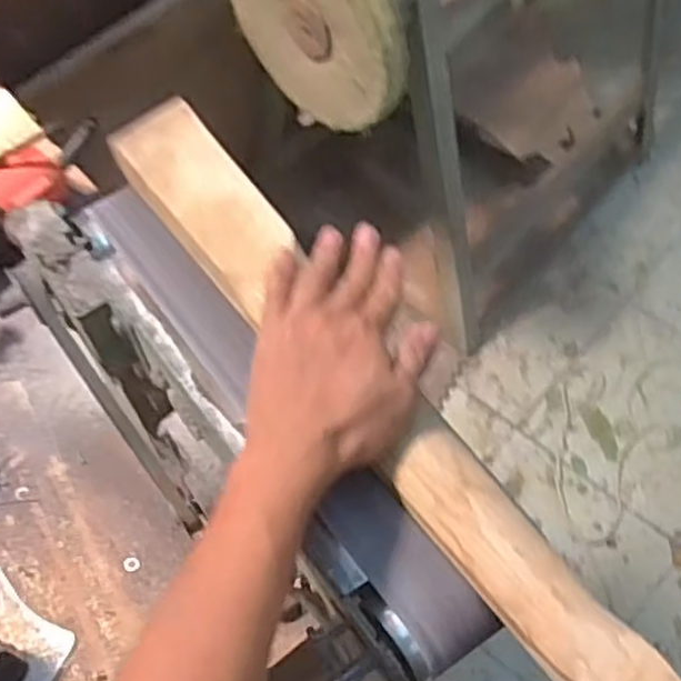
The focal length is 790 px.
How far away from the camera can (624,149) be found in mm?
1855

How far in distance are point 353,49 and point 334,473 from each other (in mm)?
722

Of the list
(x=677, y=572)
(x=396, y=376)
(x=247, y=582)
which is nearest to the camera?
(x=247, y=582)

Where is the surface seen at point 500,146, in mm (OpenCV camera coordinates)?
(319, -358, 1689)

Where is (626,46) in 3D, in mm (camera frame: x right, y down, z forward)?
(765, -743, 2335)

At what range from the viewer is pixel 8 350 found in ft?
2.80

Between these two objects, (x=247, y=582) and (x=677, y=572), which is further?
(x=677, y=572)

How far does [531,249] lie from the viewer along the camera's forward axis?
1.77 metres

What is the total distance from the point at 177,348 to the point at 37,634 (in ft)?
1.11

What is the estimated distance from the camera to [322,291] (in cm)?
50.4

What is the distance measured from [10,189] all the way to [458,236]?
2.529 feet

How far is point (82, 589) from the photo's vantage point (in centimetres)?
70.9

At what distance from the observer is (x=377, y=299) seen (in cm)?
50.4

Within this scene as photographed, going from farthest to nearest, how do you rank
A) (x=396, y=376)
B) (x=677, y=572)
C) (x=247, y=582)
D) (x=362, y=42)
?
(x=677, y=572), (x=362, y=42), (x=396, y=376), (x=247, y=582)

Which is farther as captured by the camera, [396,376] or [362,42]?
[362,42]

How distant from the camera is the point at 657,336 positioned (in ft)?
5.49

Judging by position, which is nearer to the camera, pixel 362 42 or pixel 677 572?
pixel 362 42

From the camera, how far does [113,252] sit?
58.6 centimetres

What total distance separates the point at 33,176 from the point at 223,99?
64.7 cm

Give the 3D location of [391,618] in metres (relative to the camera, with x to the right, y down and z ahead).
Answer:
(0.030, 0.160, 0.432)

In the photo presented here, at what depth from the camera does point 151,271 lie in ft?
1.89

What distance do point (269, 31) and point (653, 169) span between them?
1.13m

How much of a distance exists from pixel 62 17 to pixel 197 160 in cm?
86.5
